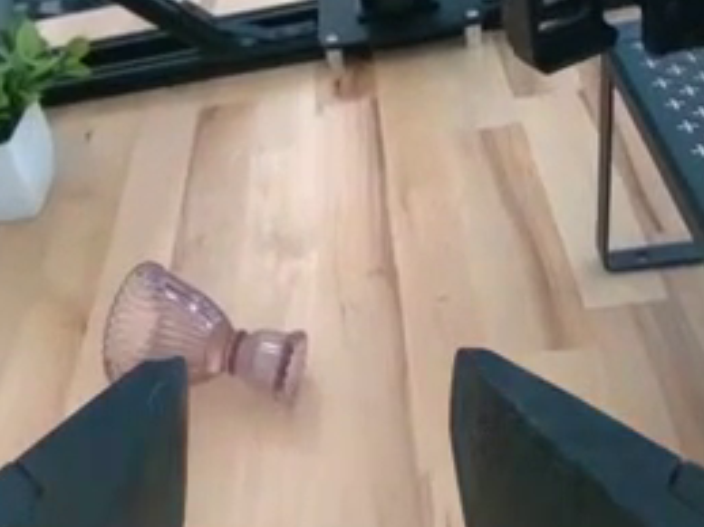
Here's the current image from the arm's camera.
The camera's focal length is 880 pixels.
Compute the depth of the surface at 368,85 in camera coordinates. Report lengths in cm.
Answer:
67.0
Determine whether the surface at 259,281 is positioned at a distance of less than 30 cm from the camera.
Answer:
no
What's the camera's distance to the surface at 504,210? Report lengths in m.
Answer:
0.539
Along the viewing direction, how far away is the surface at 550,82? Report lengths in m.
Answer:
0.634
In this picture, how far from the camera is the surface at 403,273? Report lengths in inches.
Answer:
20.2
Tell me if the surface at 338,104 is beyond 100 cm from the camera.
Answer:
no
